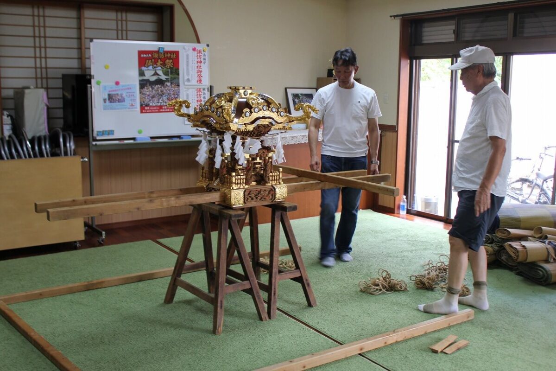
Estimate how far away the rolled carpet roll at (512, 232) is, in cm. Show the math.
Edge pixels: (495, 233), (533, 233)
Actual size ≈ 28.6 cm
Size in the image = 533 − 495 = 38 px
Focal length ≈ 570 px
Distance = focal length × actual size ÷ size in the image = 570 × 28.6 ÷ 38 = 429.0 cm
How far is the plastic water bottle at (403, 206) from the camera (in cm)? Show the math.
Edge pixels: (403, 195), (402, 215)
Actual size ≈ 22.0 cm
Size in the image = √((403 − 402)² + (215 − 195)²) = 20 px
Distance = focal length × actual size ÷ size in the image = 570 × 22.0 ÷ 20 = 627.0 cm
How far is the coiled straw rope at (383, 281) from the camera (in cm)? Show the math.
Edge pixels: (359, 288), (406, 282)
Actual size ≈ 31.4 cm
Size in the image = √((406 − 359)² + (288 − 282)²) = 47 px
Distance = focal length × actual size ÷ size in the image = 570 × 31.4 ÷ 47 = 380.8 cm
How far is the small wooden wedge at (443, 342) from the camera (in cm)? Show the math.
Edge pixels: (432, 351), (457, 336)
Actual size ≈ 15.0 cm
Size in the image = √((457 − 432)² + (351 − 336)²) = 29 px
Distance = focal length × actual size ÷ size in the image = 570 × 15.0 ÷ 29 = 294.8 cm
